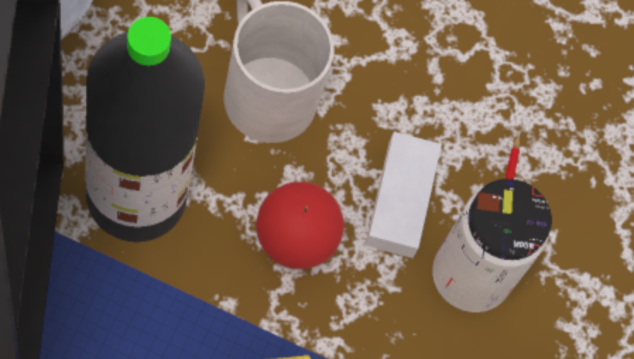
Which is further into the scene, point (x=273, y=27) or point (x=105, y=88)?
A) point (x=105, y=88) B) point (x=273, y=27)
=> B)
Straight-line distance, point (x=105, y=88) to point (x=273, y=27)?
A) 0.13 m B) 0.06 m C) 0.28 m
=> C)
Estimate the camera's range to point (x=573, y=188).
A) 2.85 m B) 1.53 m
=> B)
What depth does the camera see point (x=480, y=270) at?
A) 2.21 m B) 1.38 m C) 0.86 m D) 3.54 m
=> B)
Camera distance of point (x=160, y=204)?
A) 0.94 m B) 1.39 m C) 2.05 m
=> B)
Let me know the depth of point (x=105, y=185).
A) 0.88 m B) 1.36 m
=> B)
